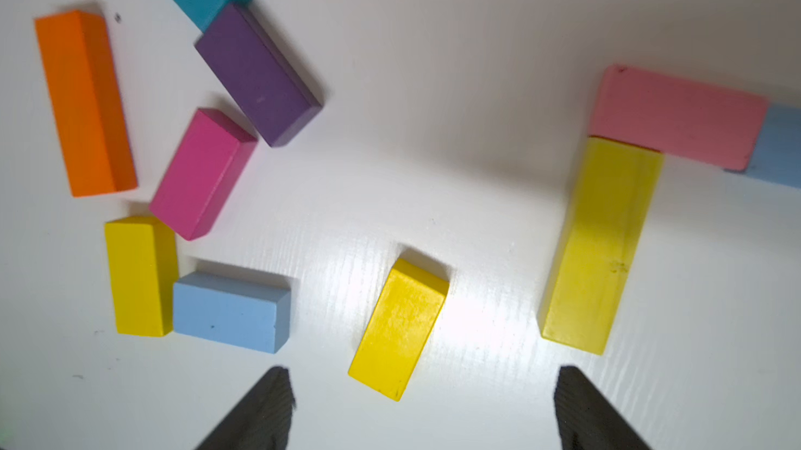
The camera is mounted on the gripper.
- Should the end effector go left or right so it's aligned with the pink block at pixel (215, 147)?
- Left
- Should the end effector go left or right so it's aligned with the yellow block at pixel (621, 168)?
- Right
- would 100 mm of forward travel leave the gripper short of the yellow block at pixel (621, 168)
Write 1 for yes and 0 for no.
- 0
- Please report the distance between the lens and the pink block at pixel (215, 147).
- About 185 mm
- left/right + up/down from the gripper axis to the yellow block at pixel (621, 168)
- 89 mm to the right, 24 mm up
